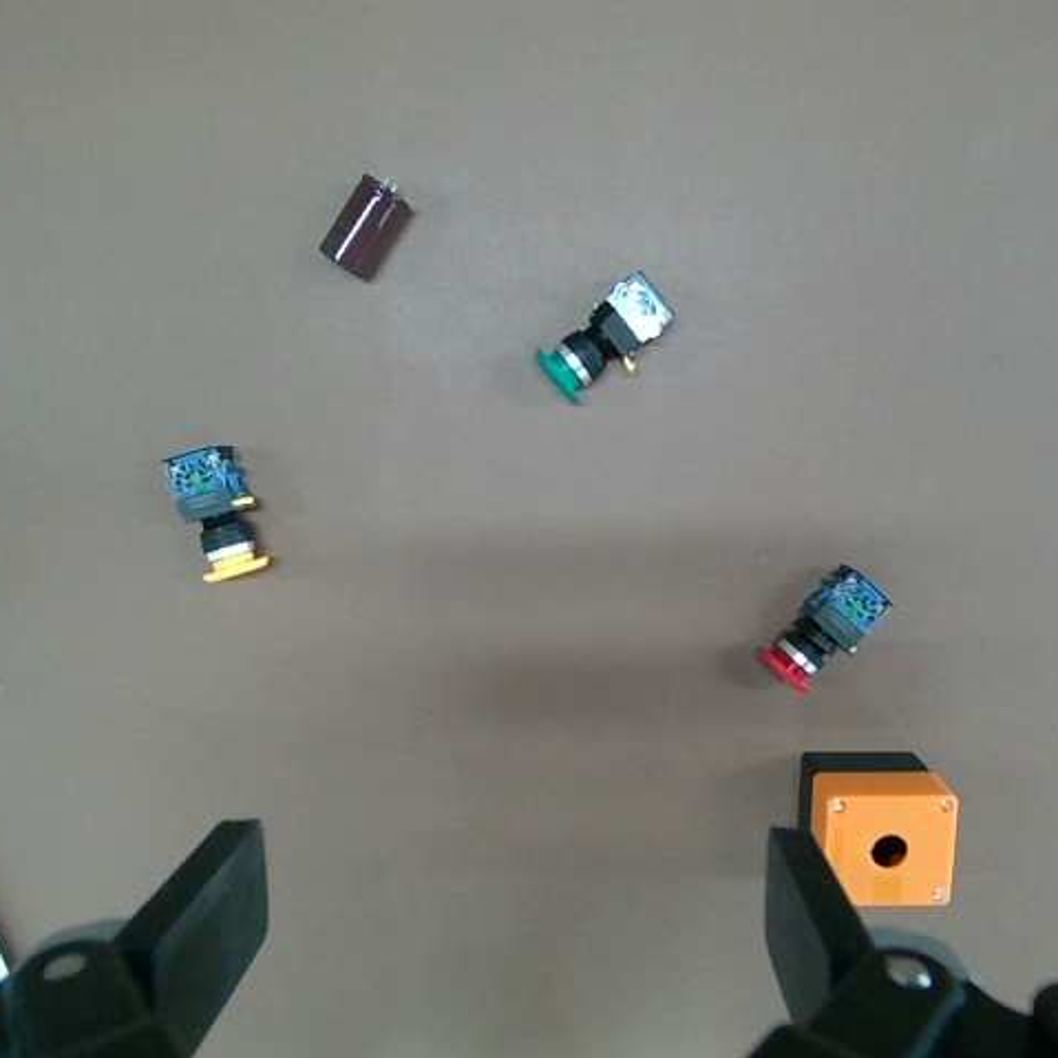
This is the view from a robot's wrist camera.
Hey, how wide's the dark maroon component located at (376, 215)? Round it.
The width of the dark maroon component located at (376, 215) is 3 cm.
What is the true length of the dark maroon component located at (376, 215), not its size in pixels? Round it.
Judging from the image, the dark maroon component located at (376, 215) is about 5 cm long.
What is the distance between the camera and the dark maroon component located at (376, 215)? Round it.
From the viewpoint of this photo, the dark maroon component located at (376, 215) is 48 cm away.
